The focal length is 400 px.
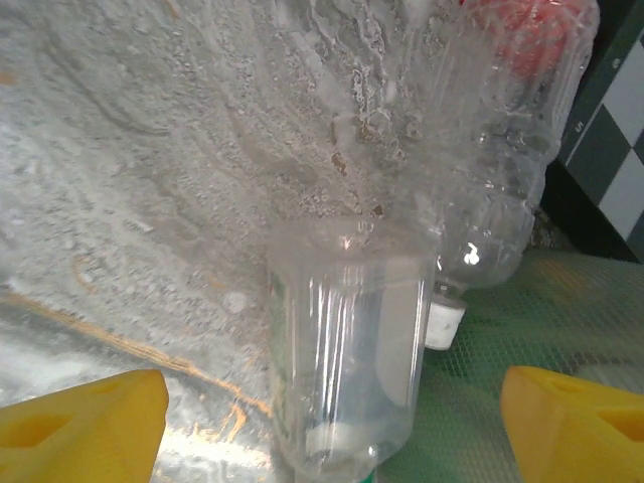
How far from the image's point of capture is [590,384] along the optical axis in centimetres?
7.8

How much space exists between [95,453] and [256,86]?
145 mm

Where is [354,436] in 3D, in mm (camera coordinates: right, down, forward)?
(12, 84, 170)

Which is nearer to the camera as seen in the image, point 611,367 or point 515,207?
point 611,367

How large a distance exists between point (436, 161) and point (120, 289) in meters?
0.151

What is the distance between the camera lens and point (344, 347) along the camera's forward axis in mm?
153

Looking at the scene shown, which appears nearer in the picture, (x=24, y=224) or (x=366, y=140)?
(x=24, y=224)

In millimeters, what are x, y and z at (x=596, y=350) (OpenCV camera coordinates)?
(103, 41, 149)

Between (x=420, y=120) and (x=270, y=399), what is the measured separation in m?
0.163

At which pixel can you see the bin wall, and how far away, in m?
[564,312], 0.171 m

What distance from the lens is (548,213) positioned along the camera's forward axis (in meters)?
0.260

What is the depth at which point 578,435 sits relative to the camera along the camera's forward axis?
65 mm

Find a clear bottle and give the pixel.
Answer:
(347,352)

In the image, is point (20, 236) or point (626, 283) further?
point (626, 283)

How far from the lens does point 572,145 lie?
0.201 metres

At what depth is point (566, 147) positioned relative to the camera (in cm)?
20.0

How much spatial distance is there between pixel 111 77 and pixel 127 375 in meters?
0.115

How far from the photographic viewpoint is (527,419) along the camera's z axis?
8.2cm

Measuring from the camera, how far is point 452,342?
0.638ft
